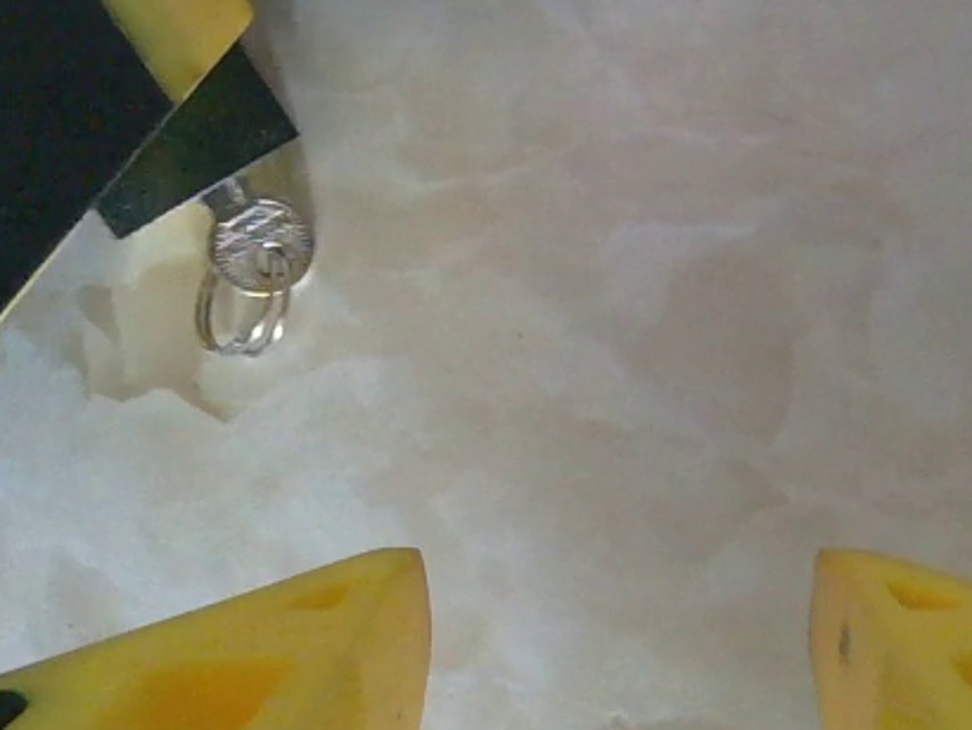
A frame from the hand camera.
[INFO] the key near x=250, y=259 side relative to gripper (left/right): left
[INFO] camera depth of the key near x=250, y=259 (cm): 16.0
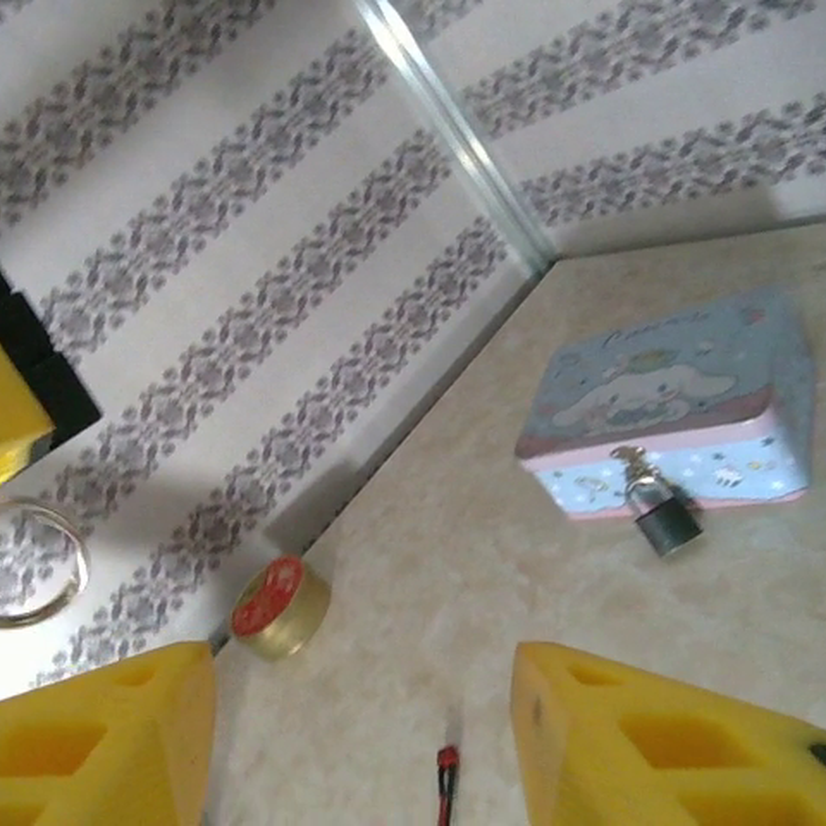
[INFO] the light-blue cartoon tin near x=670, y=396 side relative to gripper (left/right): right
[INFO] camera depth of the light-blue cartoon tin near x=670, y=396 (cm): 43.4
